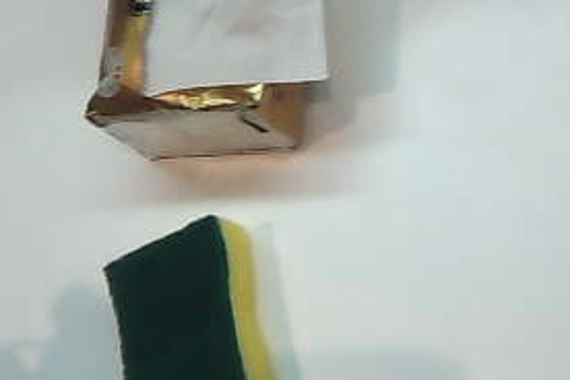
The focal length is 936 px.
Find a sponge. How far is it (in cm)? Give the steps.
Pixel: (203, 341)
Edge pixels: (120, 351), (270, 332)
Size in the image = √((270 − 120)² + (351 − 332)²) = 151 px
Physical size ≈ 7.4 cm
Distance from the camera = focal length × physical size / size in the image = 936 × 7.4 / 151 = 45.9 cm
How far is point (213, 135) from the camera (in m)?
0.456
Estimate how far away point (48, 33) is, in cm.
58.2
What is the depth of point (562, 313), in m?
0.366
